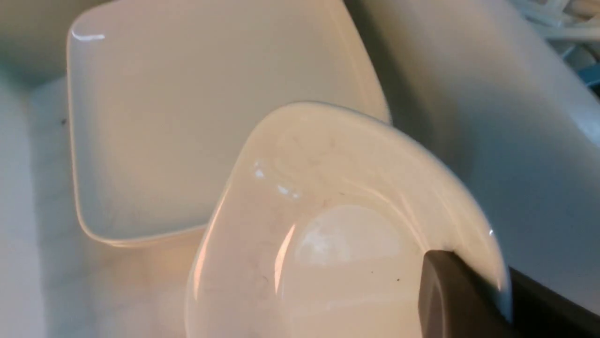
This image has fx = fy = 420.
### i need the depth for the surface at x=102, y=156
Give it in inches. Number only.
12.4

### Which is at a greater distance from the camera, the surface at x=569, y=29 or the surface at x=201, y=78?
surface at x=201, y=78

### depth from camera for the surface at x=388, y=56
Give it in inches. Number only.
13.6

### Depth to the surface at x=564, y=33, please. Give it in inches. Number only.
11.3

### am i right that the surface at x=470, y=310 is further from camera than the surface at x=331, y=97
No.

